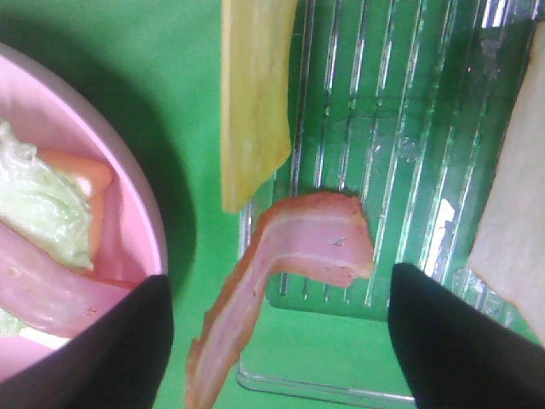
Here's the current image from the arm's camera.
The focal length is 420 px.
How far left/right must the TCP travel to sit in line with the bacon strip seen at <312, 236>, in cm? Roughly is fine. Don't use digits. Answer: two centimetres right
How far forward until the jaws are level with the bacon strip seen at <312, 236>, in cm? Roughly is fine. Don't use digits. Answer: nine centimetres
